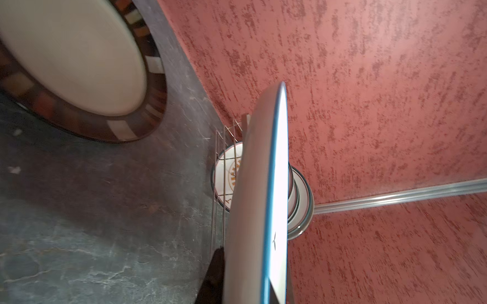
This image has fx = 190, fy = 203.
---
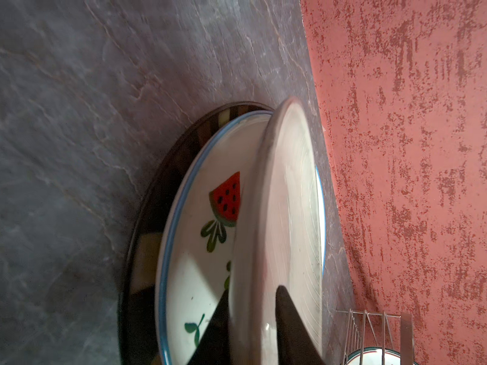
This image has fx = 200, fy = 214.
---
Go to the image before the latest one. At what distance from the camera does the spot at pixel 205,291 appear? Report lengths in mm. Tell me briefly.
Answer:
Maybe 64 millimeters.
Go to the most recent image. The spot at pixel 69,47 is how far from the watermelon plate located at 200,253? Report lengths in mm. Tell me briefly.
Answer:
roughly 112 millimeters
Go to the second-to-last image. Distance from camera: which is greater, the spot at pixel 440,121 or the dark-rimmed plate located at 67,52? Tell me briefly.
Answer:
Farther: the spot at pixel 440,121
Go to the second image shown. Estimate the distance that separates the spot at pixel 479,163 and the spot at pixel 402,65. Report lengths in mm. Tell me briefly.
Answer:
Somewhere around 170 millimeters.
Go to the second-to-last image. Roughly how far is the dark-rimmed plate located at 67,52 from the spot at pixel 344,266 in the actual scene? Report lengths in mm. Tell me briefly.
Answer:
Estimated: 1011 millimeters.
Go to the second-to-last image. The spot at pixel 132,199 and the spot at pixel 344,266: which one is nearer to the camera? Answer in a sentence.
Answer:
I'd say the spot at pixel 132,199.
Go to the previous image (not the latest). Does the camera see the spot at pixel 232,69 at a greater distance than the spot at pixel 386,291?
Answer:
No
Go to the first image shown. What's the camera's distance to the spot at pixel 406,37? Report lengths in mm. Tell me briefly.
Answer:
Estimated at 439 millimeters.
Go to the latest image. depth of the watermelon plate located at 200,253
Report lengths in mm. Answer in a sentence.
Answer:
The watermelon plate located at 200,253 sits about 121 millimeters away.
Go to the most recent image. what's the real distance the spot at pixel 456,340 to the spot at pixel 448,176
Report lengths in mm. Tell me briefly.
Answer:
Around 366 millimeters, point to point.
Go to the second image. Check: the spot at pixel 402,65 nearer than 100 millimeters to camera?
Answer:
No
